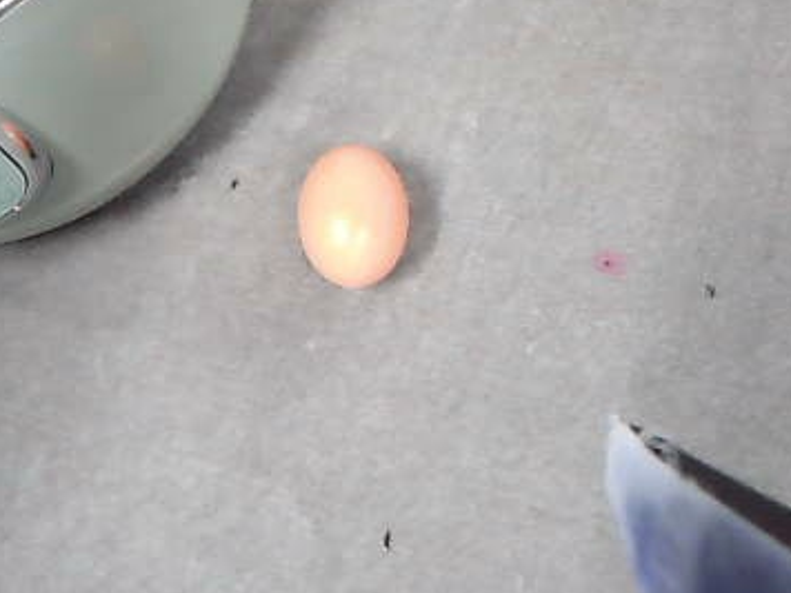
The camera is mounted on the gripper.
Compute the x-y correction (tool frame, no approach) needed to point the gripper at the pot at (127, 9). A rough figure will do.
left by 56 mm, then up by 24 mm
